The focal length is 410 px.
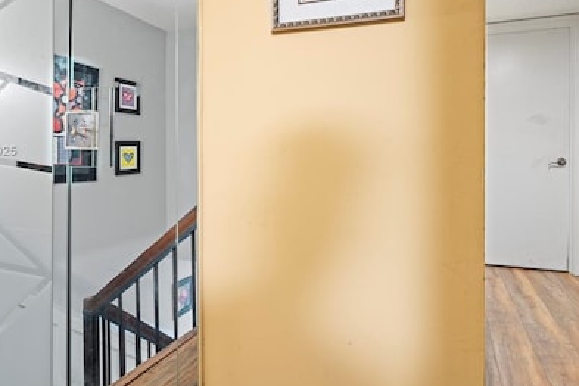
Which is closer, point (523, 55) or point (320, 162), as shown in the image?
point (320, 162)

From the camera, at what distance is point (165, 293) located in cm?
145

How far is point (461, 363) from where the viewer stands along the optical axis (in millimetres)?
1040

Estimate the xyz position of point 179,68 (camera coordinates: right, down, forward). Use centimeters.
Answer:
(-36, -41, 130)

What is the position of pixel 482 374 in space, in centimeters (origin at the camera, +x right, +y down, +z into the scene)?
(47, 44, 102)

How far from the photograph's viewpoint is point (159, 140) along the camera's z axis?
4.53ft

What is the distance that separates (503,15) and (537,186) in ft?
5.00

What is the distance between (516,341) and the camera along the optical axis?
2.33 metres

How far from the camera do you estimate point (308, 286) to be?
1186mm

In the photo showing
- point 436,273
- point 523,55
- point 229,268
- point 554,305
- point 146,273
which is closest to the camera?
point 436,273

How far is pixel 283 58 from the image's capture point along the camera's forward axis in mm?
1142

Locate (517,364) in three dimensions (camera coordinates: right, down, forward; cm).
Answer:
(114, 84, 208)

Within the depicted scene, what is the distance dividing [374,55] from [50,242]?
134cm

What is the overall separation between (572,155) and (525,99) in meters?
0.61

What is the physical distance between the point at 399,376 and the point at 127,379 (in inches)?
40.2

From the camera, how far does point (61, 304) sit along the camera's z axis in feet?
5.21

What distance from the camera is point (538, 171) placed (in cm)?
351

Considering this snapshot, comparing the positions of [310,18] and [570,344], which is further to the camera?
[570,344]

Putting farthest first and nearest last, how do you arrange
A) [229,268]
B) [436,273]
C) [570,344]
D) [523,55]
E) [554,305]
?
[523,55], [554,305], [570,344], [229,268], [436,273]

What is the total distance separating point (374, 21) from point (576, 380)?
6.35 ft

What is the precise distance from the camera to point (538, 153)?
350 centimetres

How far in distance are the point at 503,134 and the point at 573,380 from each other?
88.5 inches

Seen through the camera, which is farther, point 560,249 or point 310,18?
point 560,249
